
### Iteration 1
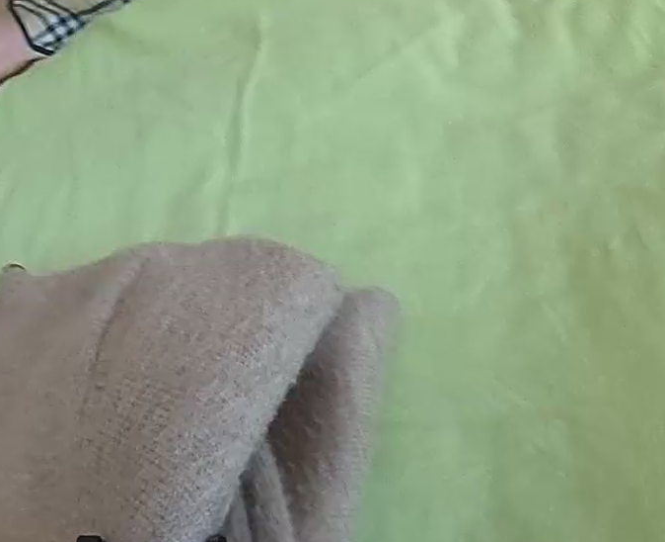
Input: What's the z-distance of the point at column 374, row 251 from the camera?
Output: 9.2 inches
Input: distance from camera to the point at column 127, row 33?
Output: 15.8 inches
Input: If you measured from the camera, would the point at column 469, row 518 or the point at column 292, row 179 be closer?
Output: The point at column 469, row 518
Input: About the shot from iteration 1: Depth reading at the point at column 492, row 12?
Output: 11.1 inches

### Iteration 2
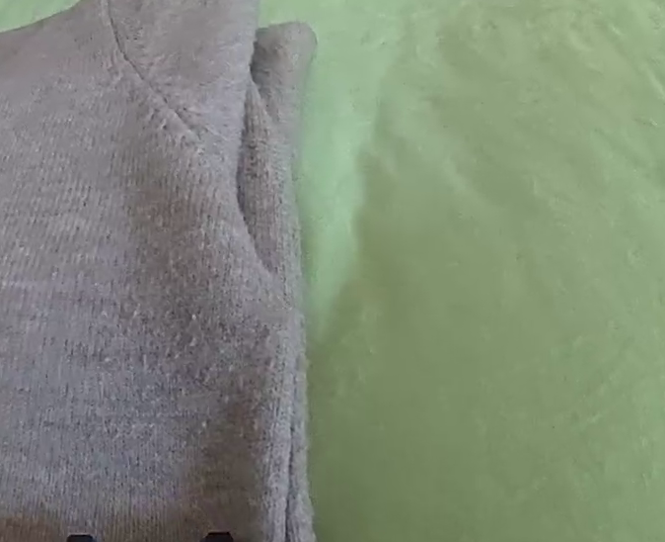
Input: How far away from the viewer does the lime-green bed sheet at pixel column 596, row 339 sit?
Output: 5.5 inches
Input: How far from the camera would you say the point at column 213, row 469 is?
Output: 4.7 inches
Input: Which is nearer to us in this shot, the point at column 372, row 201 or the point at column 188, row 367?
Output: The point at column 188, row 367
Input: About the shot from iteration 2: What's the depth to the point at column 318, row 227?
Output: 8.0 inches

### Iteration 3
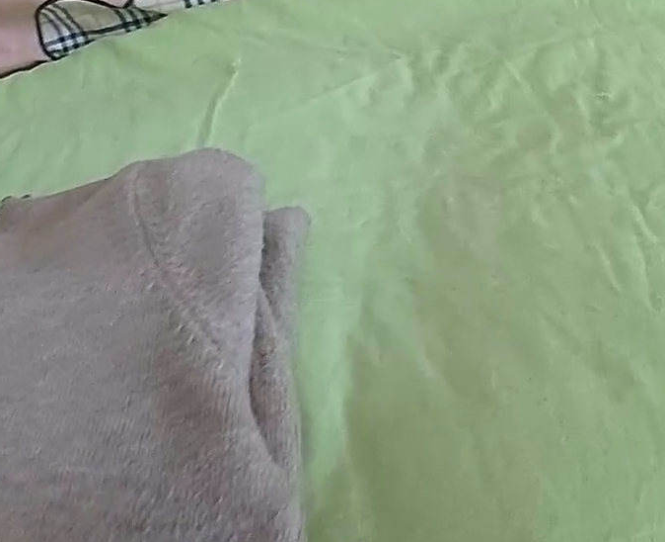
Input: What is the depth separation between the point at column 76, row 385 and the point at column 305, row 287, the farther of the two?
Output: 4.3 inches
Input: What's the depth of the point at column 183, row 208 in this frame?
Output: 10.4 inches
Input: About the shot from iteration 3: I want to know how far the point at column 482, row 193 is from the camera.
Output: 13.1 inches
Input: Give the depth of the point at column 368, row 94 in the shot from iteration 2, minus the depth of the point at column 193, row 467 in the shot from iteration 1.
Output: 5.6 inches
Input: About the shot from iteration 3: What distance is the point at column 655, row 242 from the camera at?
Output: 10.5 inches
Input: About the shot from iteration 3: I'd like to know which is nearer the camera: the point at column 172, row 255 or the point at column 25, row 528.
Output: The point at column 25, row 528
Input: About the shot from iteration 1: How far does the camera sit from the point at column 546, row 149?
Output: 9.1 inches
